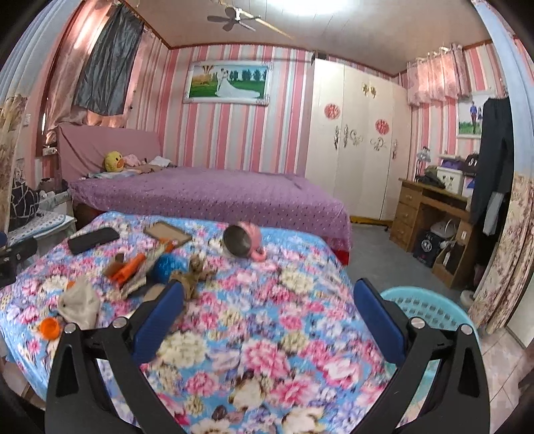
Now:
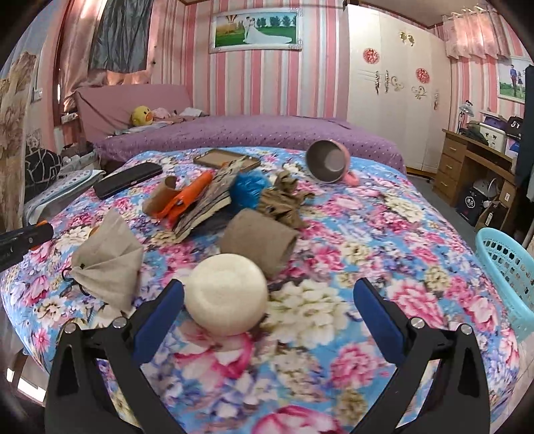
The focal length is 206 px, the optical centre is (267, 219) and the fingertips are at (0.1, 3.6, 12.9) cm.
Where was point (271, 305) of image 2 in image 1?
[164, 342]
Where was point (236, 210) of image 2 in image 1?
[154, 284]
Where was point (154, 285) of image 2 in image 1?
[105, 322]
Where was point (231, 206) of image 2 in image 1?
[153, 280]
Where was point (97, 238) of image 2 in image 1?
[74, 290]
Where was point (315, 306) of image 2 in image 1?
[187, 346]
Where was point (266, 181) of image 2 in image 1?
[176, 264]
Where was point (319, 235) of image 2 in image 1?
[208, 303]
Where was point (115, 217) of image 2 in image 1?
[84, 279]
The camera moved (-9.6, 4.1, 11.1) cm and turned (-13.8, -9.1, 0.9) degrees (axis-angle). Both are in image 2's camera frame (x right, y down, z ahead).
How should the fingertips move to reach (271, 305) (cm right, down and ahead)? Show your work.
In image 1: (164, 342)
Lens distortion: too large to triangulate
Estimated depth ≈ 14.2 cm
Right of the camera ≈ 0.3 cm
Down from the camera ≈ 6.3 cm
Offset = (right, down, depth) - fingertips = (0.3, 6.3, 14.2) - (0.1, 3.6, 12.9) = (0.2, 2.7, 1.3) cm
Between the fingers? no
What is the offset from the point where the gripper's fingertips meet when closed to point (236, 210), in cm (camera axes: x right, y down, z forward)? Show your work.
In image 1: (154, 284)
Lens distortion: too large to triangulate
Estimated depth ≈ 24.2 cm
Right of the camera = (x - centre x) · depth / focal length = (236 - 267) · 24.2 / 206 = -3.6 cm
Down from the camera = (y - centre y) · depth / focal length = (210 - 219) · 24.2 / 206 = -1.1 cm
Offset = (right, down, depth) - fingertips = (-3.6, -1.1, 24.2) - (0.1, 3.6, 12.9) = (-3.7, -4.7, 11.3) cm
Between the fingers? no
